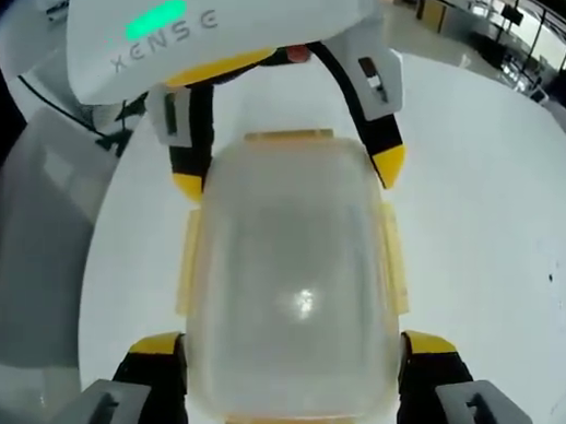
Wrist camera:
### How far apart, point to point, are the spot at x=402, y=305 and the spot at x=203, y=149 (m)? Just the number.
0.134

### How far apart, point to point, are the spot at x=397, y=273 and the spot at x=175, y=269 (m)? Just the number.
0.183

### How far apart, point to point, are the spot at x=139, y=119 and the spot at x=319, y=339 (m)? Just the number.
0.606

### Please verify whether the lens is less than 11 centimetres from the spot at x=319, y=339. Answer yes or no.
yes

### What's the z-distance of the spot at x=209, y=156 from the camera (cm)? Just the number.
13.3

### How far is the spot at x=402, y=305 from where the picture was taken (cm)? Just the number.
9.3

